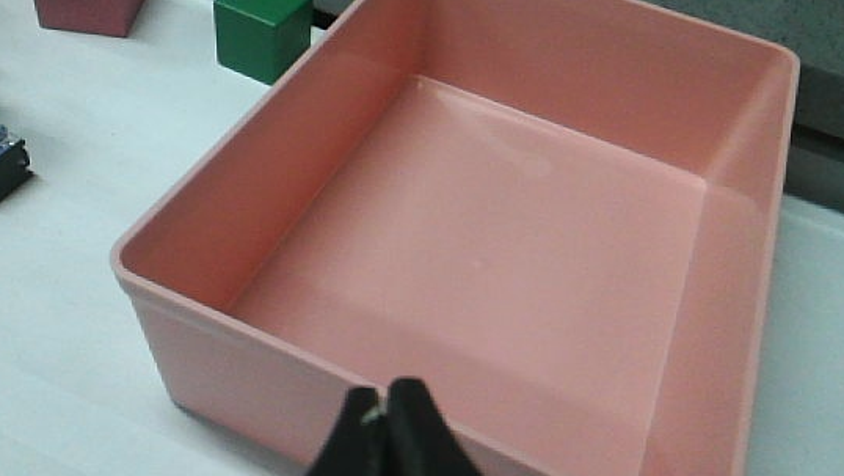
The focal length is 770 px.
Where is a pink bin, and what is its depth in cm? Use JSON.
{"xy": [504, 194], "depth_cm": 48.3}
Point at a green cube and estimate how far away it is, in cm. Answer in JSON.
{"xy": [264, 14], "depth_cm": 50.3}
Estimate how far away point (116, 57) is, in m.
0.53
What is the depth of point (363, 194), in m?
0.47
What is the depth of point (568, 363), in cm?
40.2
